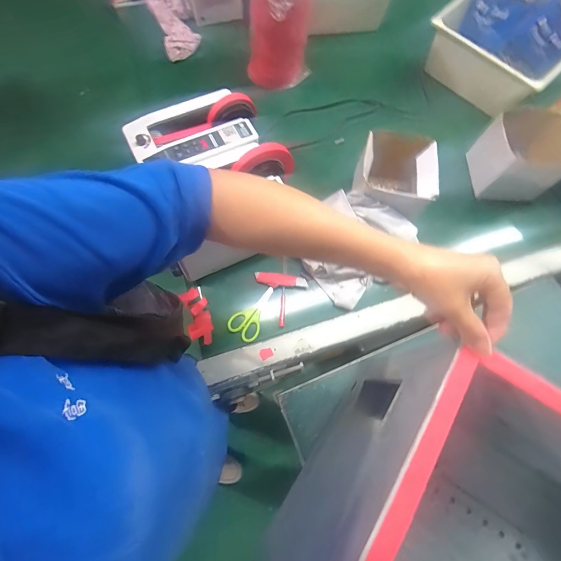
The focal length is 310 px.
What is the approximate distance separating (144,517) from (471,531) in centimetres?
51.3

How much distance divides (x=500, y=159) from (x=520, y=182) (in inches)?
3.46

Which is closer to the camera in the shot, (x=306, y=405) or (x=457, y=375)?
(x=457, y=375)

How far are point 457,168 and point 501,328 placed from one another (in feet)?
1.856

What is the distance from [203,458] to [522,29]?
3.757ft

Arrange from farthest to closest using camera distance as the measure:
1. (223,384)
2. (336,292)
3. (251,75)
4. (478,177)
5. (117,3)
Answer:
(117,3) → (251,75) → (478,177) → (336,292) → (223,384)

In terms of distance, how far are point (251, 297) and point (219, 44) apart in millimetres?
656

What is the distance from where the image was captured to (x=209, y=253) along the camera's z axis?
1.885 ft

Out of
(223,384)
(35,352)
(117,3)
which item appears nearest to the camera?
(35,352)

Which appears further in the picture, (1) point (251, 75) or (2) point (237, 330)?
(1) point (251, 75)

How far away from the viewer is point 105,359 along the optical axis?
271 millimetres

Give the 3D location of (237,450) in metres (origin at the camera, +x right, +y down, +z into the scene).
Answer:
(-0.161, 0.639, 1.180)

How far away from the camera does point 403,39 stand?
2.849 feet

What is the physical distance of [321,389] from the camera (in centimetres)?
54.5

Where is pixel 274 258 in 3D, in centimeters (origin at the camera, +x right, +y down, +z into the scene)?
(-1.2, -4.2, 60.4)

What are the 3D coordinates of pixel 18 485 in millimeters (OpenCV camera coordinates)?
(-142, 111, 170)

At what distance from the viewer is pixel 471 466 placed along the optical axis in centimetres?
50.3

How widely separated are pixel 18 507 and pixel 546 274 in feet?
2.697

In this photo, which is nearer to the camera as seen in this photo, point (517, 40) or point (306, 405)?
point (306, 405)

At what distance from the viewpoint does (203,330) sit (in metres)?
0.577

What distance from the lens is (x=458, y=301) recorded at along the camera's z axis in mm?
242

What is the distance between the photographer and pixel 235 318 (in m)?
0.573

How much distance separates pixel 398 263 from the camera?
9.53 inches
